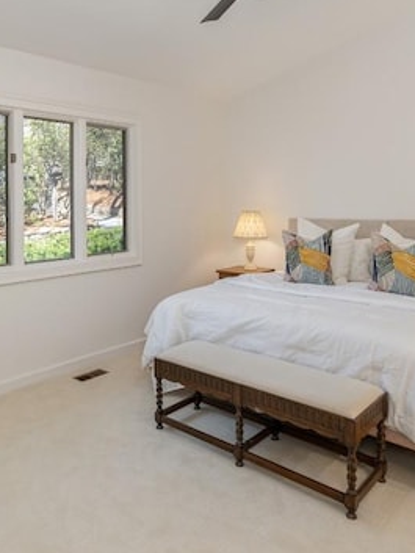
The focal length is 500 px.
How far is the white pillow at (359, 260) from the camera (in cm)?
405.5
